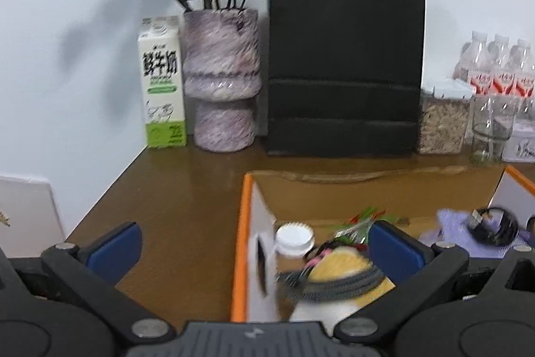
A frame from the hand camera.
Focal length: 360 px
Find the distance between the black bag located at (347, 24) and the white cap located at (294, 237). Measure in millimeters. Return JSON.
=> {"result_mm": 343}
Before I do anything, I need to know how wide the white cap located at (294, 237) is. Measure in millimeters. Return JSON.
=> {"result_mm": 39}
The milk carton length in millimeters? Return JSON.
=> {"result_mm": 231}
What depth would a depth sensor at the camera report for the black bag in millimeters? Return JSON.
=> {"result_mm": 525}
